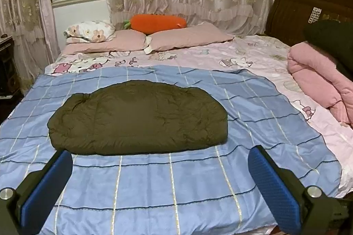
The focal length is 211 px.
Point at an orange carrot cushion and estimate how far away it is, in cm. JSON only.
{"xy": [158, 24], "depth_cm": 179.7}
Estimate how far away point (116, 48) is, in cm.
159.3
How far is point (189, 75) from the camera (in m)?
1.146
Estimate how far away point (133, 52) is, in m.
1.580
